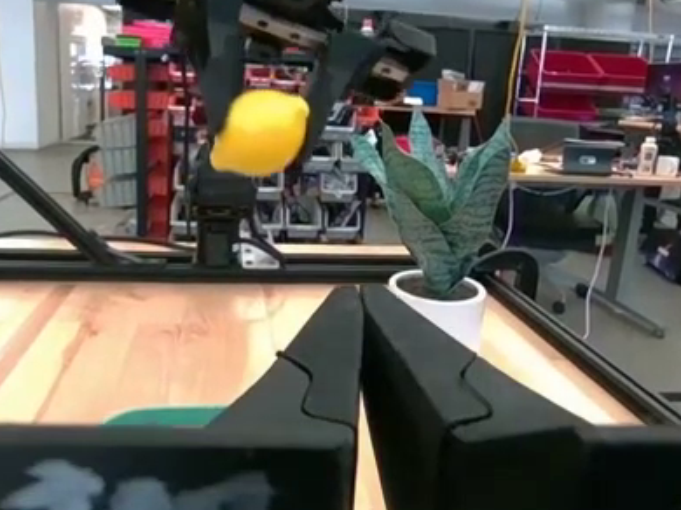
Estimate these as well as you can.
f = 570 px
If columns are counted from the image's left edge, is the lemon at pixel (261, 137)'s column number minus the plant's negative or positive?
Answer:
Negative.
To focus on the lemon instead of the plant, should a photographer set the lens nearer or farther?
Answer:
Nearer.
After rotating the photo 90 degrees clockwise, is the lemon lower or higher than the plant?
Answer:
Higher.
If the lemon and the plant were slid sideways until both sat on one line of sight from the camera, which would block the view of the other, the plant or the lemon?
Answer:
The lemon.
